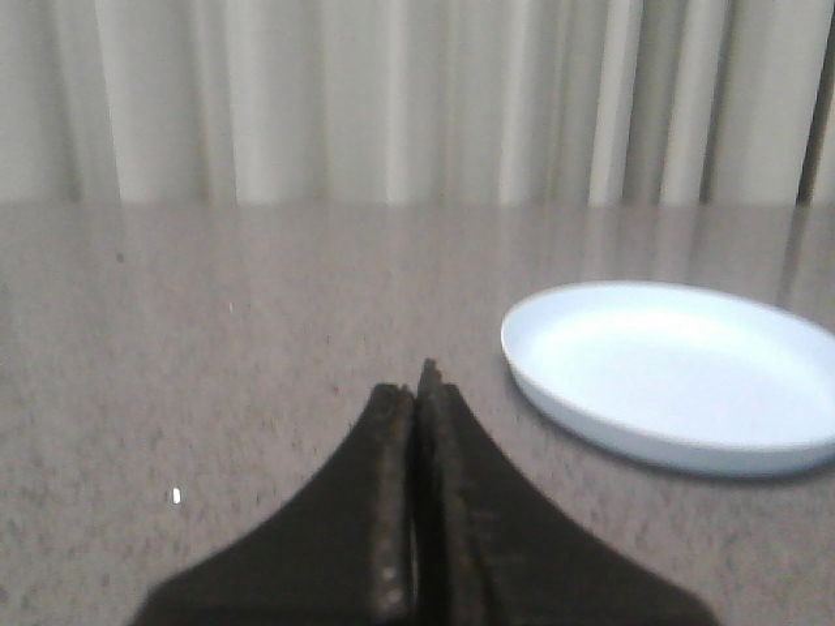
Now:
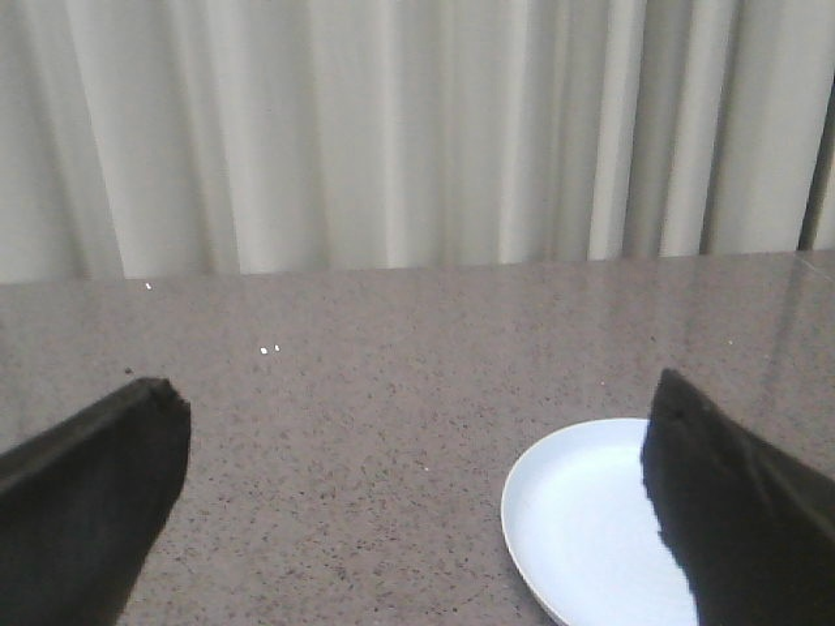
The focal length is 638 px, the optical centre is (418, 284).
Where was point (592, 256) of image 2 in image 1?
[592, 201]
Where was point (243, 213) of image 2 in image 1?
[244, 138]
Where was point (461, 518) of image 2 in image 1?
[458, 358]
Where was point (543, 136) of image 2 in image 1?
[547, 72]
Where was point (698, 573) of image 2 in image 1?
on the gripper
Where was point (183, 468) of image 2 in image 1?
on the gripper
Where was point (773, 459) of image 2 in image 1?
on the gripper
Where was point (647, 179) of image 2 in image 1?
[648, 124]
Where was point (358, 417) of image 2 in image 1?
[354, 293]
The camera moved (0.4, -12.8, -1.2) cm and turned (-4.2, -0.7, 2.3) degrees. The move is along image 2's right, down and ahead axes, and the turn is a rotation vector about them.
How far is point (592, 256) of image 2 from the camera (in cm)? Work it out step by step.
Match in image 1: (592, 201)
Lens distortion: small
Without the rotation = (592, 201) rotated by (4.2, 0.7, -2.3) degrees = (598, 145)
Shift in y = 145 - 256 = -111 px
Pixels from centre = 145 - 284 = -139 px
Depth = (focal length * move down - pixels from centre * move ahead) / shift = (638 * (-12.8) - (-139) * (-1.2)) / (-111) = (-8166.4 - 166.8) / (-111) = -8333.2 / (-111) = 75.1 cm
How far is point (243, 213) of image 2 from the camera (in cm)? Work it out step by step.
Match in image 1: (244, 138)
Lens distortion: small
Without the rotation = (244, 138) rotated by (4.2, 0.7, -2.3) degrees = (242, 96)
Shift in y = 96 - 213 = -117 px
Pixels from centre = 96 - 284 = -188 px
Depth = (focal length * move down - pixels from centre * move ahead) / shift = (638 * (-12.8) - (-188) * (-1.2)) / (-117) = (-8166.4 - 225.6) / (-117) = -8392 / (-117) = 71.7 cm
